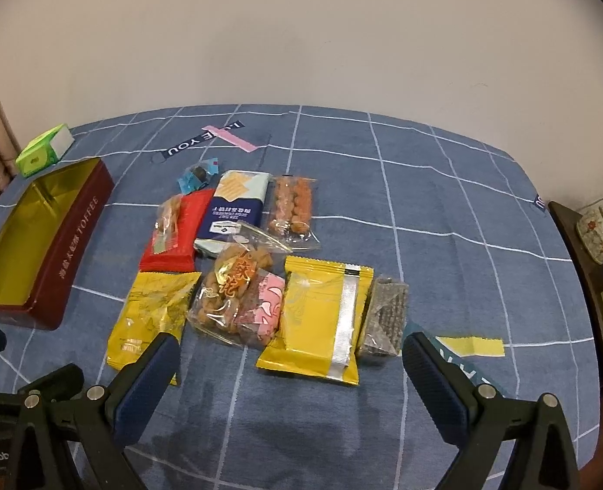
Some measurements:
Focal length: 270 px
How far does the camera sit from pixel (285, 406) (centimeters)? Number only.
16.5
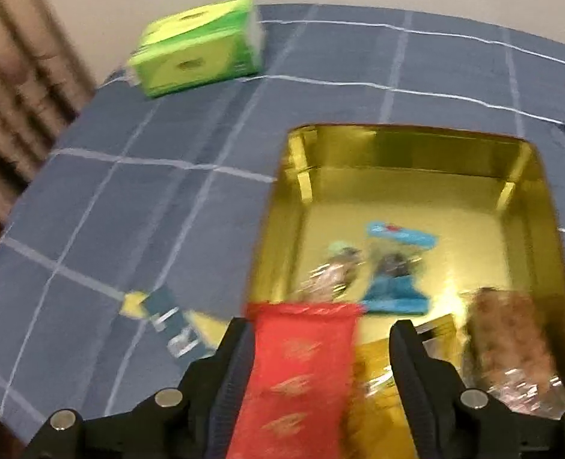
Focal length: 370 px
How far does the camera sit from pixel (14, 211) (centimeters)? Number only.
35.4
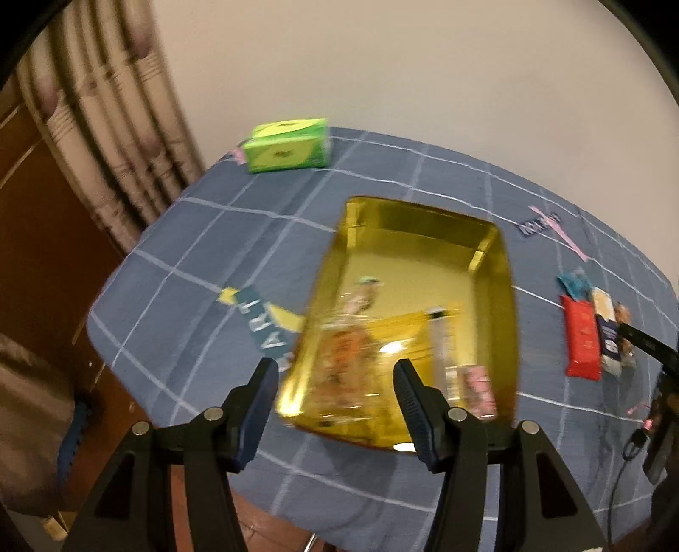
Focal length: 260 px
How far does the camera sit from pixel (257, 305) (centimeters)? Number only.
26.1
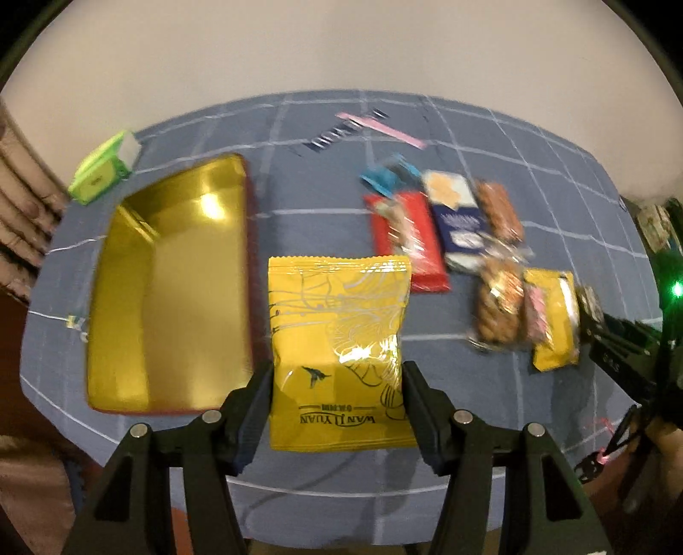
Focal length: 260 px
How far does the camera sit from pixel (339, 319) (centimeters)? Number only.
10.6
